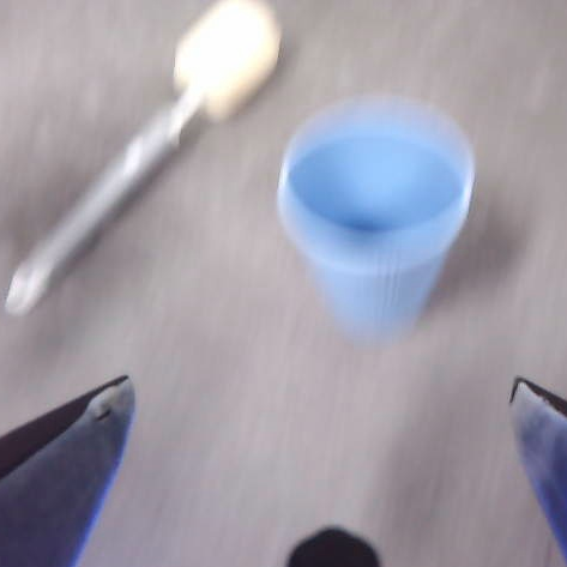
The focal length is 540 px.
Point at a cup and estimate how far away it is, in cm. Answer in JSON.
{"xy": [378, 173], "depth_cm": 26.4}
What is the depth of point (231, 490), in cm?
27.2
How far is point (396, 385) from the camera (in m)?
0.293
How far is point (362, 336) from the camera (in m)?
0.309
